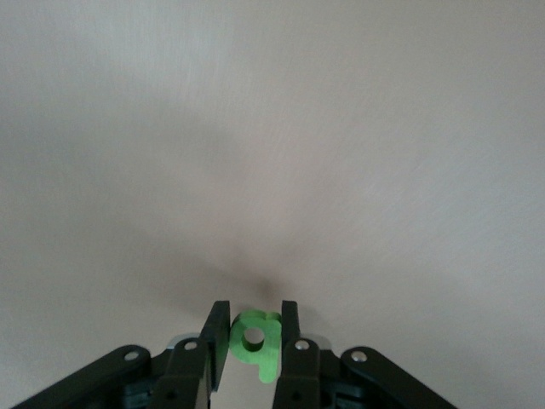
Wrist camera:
Q: does the small green letter at (255,338) sit further than 28 centimeters away from the lens
A: no
Q: Let me know the depth of point (105,192). Tell me briefly.
A: Point (105,192) is at a depth of 17.3 centimeters.
Q: Next, the distance between point (293,194) and the small green letter at (255,338). Answer in a sentence.
A: Measured point to point, point (293,194) and the small green letter at (255,338) are 7.6 centimeters apart.
Q: Relative to the camera, is point (299,336) nearer than point (124,256)?
A: yes
Q: How distant is point (473,267) from point (299,336)? Answer in a sentence.
A: The direct distance between point (299,336) and point (473,267) works out to 10.9 centimeters.
Q: the depth at point (430,155)? Tell me briefly.
A: The photo places point (430,155) at a depth of 17.0 centimeters.
Q: dist point (48,108) to point (105,192)? Tell me briefly.
A: The Euclidean distance from point (48,108) to point (105,192) measures 5.2 centimeters.
Q: At what distance from the camera does point (293,194) appear? Tell me briefly.
A: The range from the camera to point (293,194) is 17.3 centimeters.
